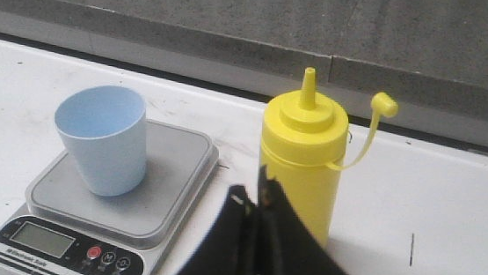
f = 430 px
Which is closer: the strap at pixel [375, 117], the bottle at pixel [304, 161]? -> The strap.
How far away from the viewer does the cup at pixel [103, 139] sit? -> About 34.3 centimeters.
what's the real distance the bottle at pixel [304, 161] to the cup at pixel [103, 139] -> About 16.0 centimeters.
